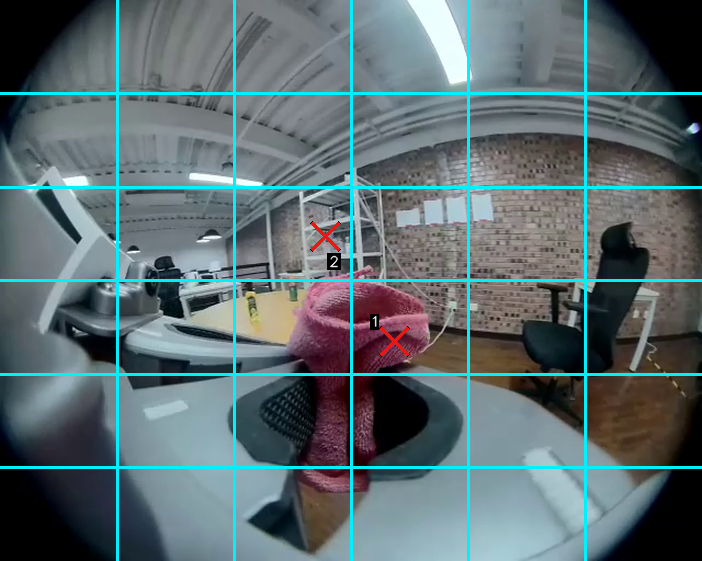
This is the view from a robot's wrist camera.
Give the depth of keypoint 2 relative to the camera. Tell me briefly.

Estimated at 2.95 m.

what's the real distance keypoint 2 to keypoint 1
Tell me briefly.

About 3.01 m apart.

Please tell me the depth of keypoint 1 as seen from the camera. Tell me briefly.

Looks like 0.08 m.

